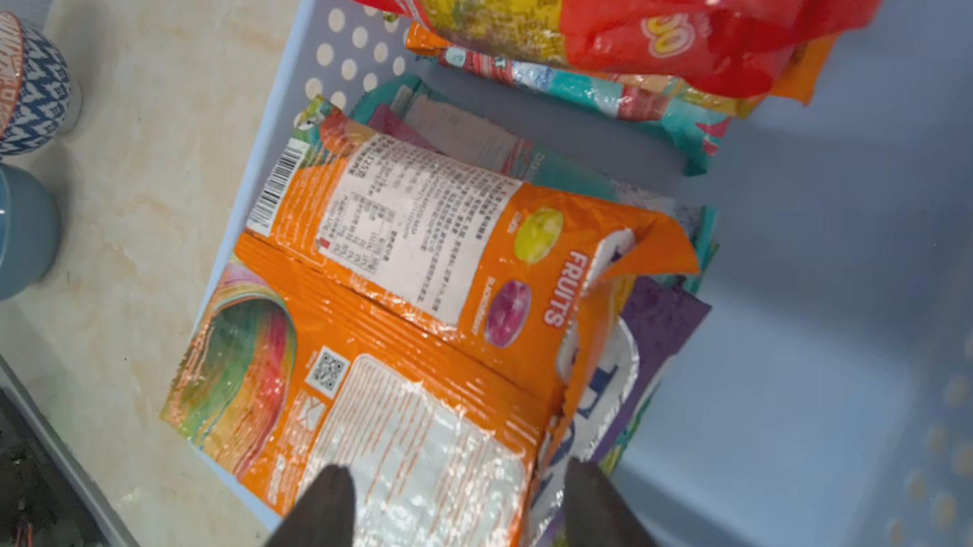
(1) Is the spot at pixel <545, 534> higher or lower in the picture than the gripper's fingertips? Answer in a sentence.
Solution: The spot at pixel <545, 534> is lower in the picture.
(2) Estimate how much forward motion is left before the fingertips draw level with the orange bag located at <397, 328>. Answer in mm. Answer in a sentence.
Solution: Along the tool axis, the orange bag located at <397, 328> sits beyond the tool tip by 45mm.
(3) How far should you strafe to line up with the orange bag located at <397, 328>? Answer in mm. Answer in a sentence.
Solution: Lining my fingers up with the orange bag located at <397, 328> takes a sideways move of 20mm left.
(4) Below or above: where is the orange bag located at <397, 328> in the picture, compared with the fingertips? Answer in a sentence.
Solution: The orange bag located at <397, 328> appears above the fingertips in the picture.
